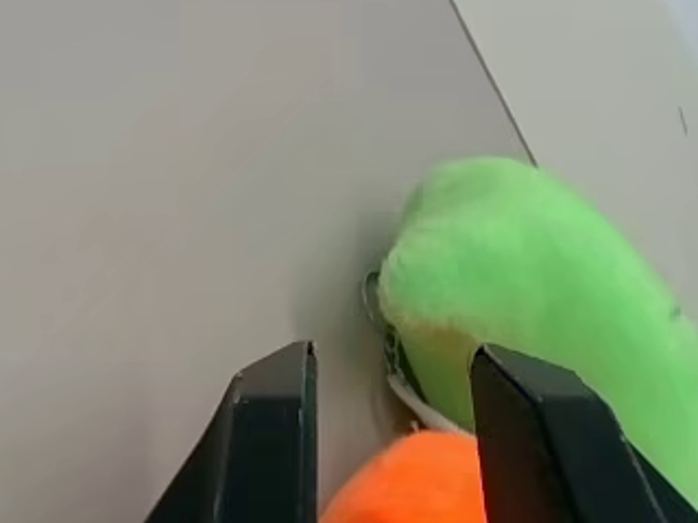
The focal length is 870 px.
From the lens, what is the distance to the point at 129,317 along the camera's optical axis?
0.139m

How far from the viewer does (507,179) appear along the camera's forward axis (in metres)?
0.187

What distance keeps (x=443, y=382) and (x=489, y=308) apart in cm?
1.9

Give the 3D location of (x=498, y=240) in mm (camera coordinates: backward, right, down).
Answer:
(-174, 30, -4)

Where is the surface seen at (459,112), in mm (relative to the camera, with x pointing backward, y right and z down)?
(-274, 34, -46)

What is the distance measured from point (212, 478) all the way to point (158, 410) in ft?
0.218

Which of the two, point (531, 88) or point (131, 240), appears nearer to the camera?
point (131, 240)

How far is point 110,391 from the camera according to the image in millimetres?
129

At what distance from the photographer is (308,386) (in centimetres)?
8.6

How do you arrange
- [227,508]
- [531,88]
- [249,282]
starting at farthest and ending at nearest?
[531,88] → [249,282] → [227,508]

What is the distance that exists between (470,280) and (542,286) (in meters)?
0.016

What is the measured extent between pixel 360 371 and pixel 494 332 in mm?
31

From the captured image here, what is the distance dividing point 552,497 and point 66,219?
96 millimetres

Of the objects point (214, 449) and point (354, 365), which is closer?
point (214, 449)

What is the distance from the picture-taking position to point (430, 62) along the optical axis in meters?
0.272

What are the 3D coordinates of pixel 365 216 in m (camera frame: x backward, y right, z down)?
(-0.208, 0.004, -0.010)

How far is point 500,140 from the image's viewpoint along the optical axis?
0.290 meters

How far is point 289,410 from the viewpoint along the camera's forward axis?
78 mm

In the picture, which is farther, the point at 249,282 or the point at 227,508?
the point at 249,282

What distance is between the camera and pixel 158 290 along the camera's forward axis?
147mm

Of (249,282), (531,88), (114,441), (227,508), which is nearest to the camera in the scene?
(227,508)

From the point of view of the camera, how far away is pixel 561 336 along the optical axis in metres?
0.172
